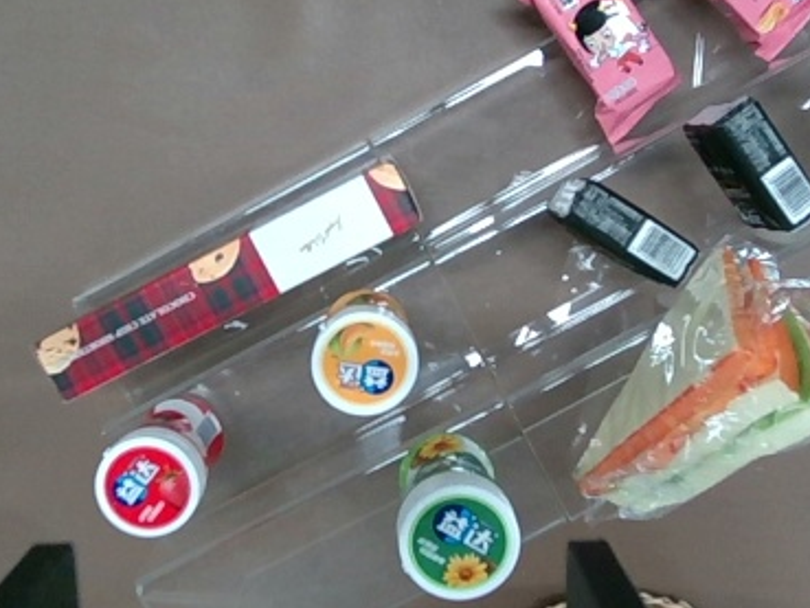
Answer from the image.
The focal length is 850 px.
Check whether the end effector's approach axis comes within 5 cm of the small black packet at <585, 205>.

No

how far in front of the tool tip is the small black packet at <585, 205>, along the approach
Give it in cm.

30.5 cm.

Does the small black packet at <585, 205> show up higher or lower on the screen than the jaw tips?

Higher.

